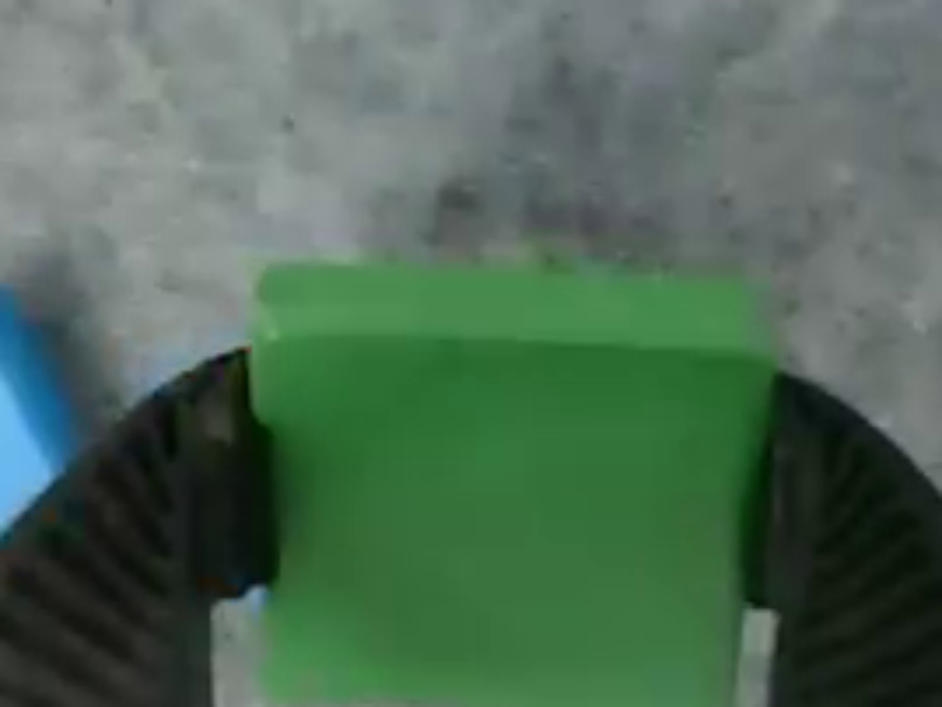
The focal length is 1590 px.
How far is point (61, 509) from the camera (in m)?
0.104
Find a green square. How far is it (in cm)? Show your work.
Position in the image: (513, 446)
Endpoints: (279, 481), (748, 501)
Size in pixels = sqrt((748 - 279)^2 + (501 - 481)^2) = 469 px
Actual size ≈ 3.4 cm
Depth = focal length * actual size / size in pixels = 1590 * 3.4 / 469 = 11.5 cm
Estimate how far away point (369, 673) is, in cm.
12.3
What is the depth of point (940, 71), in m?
0.147
